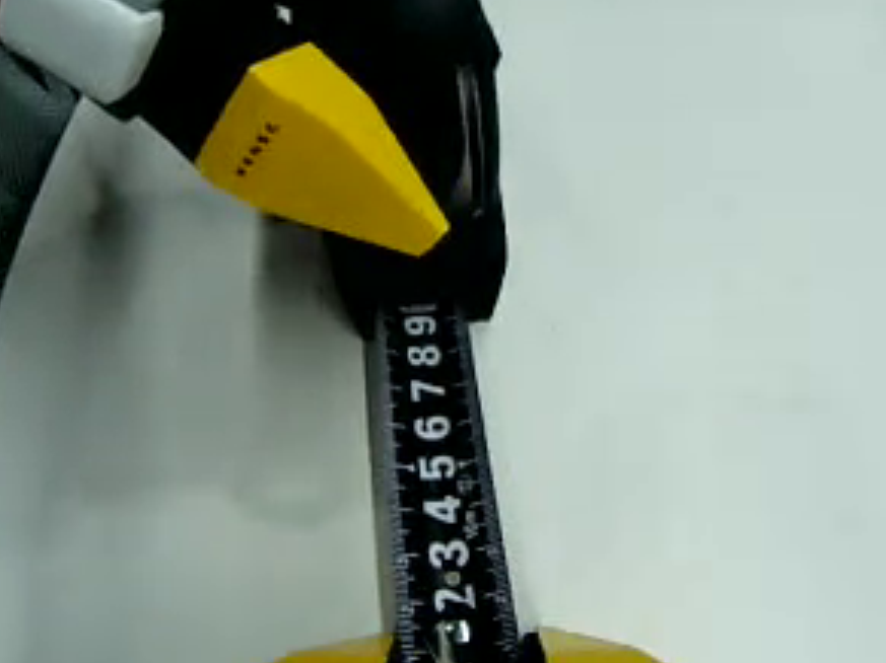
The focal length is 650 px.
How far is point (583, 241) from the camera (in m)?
0.186
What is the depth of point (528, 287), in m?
0.178
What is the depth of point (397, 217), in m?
0.124
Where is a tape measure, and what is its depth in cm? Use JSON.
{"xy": [458, 634], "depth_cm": 11.4}
